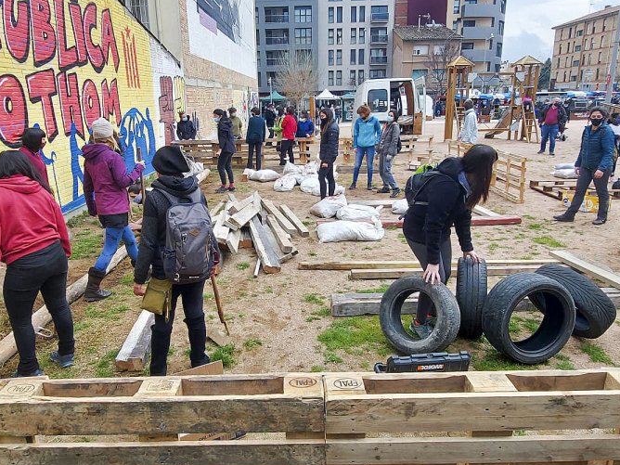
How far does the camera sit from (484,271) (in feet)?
14.4

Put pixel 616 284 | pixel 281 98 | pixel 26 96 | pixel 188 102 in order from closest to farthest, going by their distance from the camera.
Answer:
pixel 616 284 → pixel 26 96 → pixel 188 102 → pixel 281 98

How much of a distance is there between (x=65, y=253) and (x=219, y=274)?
2.87m

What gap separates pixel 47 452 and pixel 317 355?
2654 millimetres

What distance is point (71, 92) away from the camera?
9.13 meters

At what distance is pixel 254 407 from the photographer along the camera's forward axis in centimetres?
220

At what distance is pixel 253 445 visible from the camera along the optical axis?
7.37ft

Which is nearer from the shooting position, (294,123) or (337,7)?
(294,123)

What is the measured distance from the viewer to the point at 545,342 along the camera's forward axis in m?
4.51

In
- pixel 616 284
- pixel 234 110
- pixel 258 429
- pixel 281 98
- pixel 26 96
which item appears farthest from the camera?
pixel 281 98

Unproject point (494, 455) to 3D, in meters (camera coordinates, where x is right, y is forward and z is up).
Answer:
(0.87, 2.31, -1.06)

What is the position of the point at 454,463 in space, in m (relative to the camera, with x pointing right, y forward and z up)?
(0.70, 2.38, -1.14)

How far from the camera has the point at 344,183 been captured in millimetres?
13360

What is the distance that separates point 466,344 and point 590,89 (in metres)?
86.6

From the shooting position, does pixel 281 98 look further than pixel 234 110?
Yes

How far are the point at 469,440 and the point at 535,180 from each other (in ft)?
37.0

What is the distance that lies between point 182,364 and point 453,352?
2.52 meters

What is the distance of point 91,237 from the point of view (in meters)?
8.10

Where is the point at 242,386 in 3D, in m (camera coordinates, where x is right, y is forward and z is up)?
(-0.36, 2.45, -0.80)

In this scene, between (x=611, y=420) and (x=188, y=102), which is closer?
(x=611, y=420)

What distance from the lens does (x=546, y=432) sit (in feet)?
11.7

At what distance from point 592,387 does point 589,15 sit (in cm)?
9534

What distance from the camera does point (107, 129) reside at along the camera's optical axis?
17.0ft
